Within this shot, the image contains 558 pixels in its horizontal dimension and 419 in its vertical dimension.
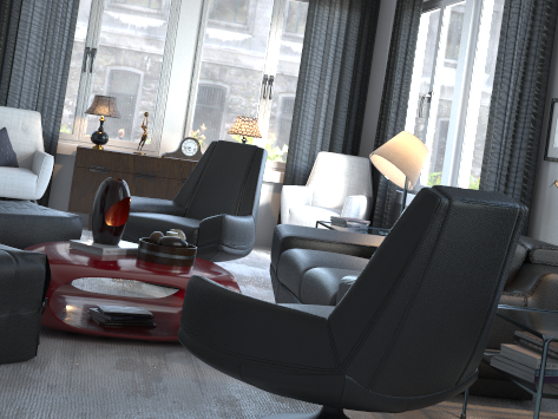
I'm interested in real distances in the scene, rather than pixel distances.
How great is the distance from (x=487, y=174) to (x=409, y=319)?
10.5 feet

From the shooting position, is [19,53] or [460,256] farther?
[19,53]

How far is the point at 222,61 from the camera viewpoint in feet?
27.4

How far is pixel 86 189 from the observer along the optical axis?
25.5 ft

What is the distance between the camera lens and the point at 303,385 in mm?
2808

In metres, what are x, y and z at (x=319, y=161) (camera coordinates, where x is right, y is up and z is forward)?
(0.32, 0.39, 8.30)

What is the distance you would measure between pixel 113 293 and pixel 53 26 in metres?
3.36

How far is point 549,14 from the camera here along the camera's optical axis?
17.6 feet

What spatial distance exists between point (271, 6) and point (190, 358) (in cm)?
490

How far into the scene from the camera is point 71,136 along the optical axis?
820cm

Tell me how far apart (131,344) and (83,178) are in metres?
3.77

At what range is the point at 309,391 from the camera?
9.23 feet

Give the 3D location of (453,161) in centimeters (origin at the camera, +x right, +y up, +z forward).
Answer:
(115, 32, 686)

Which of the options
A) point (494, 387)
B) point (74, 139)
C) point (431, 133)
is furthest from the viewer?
point (74, 139)

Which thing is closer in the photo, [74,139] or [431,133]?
[431,133]

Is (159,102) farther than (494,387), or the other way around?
(159,102)

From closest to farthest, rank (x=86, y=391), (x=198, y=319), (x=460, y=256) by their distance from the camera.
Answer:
(x=460, y=256)
(x=198, y=319)
(x=86, y=391)

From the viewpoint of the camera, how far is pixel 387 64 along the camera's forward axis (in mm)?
8257

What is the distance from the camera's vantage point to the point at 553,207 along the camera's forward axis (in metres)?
5.23

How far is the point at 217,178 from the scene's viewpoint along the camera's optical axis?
617cm

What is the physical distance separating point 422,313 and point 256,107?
5.81 m

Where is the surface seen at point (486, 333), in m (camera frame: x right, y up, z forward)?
(0.59, -0.35, 2.99)
